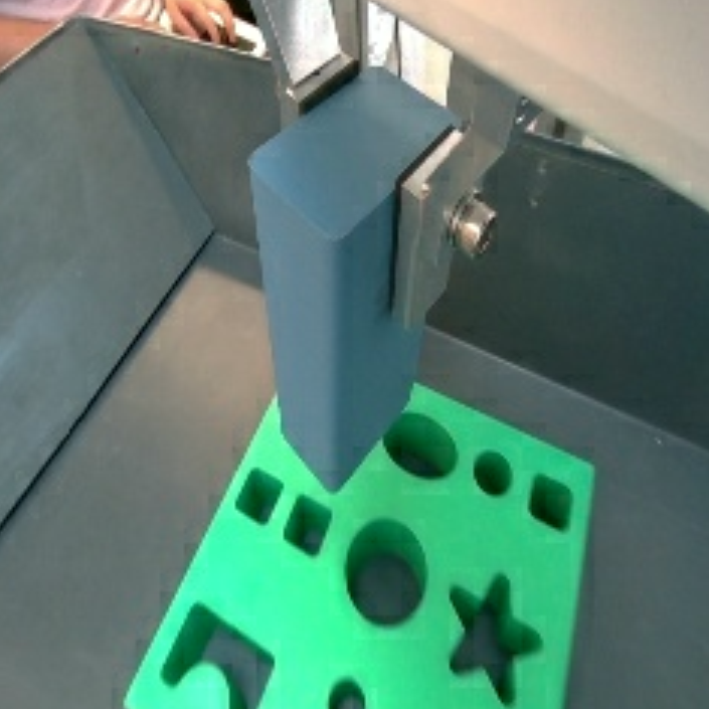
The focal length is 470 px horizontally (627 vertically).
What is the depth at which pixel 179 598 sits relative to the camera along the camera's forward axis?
0.976 feet

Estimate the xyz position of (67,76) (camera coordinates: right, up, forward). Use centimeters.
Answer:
(-27.8, 20.2, 44.5)

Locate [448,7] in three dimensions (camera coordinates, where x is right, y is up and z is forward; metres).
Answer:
(0.015, 0.042, 0.076)

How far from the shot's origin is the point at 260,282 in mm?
488

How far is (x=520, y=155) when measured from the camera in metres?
0.356

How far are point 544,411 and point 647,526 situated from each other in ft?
0.318

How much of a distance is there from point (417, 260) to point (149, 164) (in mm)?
454

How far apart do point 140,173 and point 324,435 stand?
1.369ft

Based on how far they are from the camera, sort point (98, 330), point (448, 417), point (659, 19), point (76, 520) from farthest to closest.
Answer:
point (98, 330)
point (76, 520)
point (448, 417)
point (659, 19)

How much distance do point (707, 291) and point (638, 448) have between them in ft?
0.350

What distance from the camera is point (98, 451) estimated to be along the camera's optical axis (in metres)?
0.403

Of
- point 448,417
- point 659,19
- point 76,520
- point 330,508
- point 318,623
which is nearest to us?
point 659,19

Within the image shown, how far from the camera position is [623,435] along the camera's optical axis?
0.393 meters

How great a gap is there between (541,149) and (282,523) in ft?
0.902

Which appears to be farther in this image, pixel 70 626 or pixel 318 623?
pixel 70 626

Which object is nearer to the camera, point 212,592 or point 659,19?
point 659,19

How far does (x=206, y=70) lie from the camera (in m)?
0.437

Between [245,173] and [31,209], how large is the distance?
193mm

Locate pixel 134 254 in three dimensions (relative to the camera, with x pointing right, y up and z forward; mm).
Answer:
(-221, 75, 464)

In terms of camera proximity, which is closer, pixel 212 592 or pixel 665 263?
pixel 212 592

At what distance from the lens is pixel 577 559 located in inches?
11.80

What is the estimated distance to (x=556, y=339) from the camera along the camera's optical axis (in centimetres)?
40.2

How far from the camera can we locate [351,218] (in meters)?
0.105
